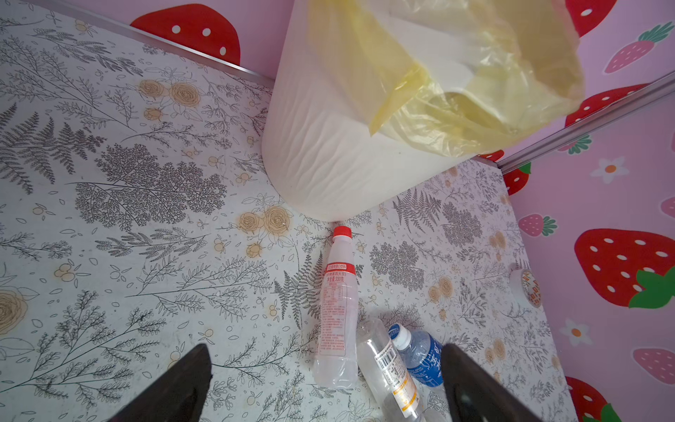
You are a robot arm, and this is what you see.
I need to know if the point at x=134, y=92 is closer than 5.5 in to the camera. No.
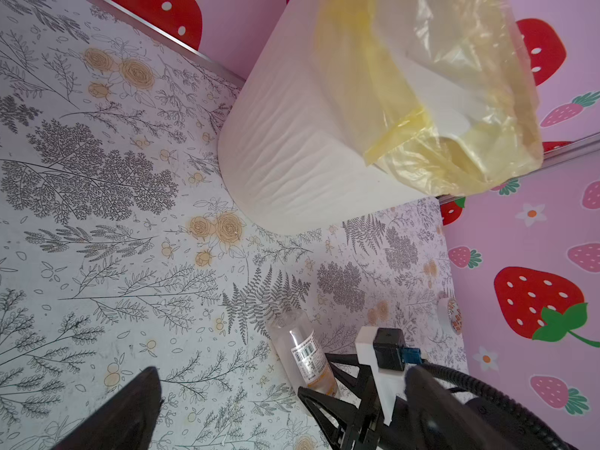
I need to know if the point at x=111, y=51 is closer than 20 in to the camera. Yes.
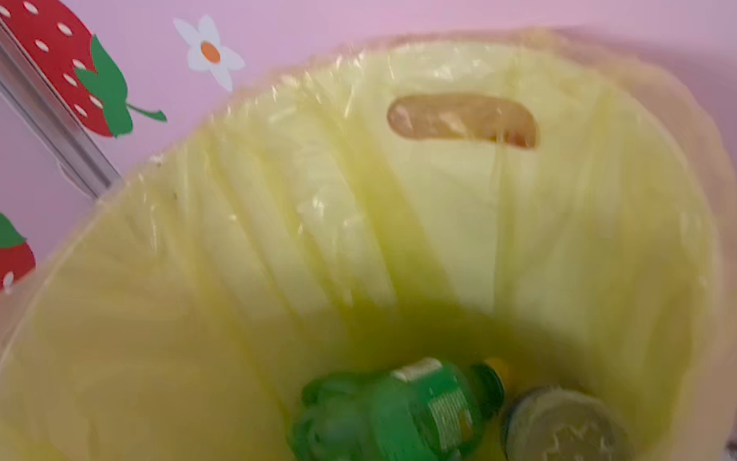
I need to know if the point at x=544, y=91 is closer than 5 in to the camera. No.
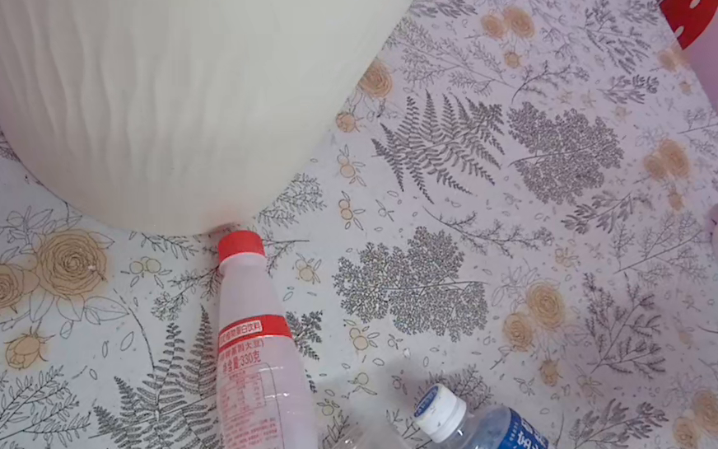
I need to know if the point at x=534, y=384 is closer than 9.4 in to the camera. No.
